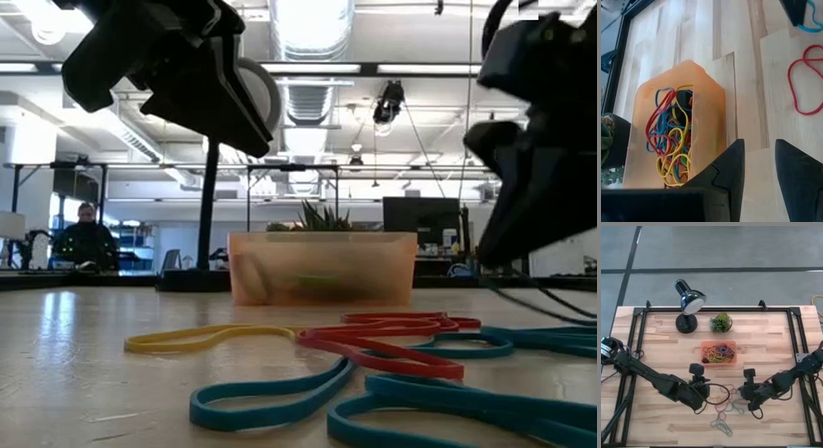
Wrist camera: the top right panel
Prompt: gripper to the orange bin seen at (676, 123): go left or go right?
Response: Left.

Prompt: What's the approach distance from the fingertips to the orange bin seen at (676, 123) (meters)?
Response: ~0.150 meters.

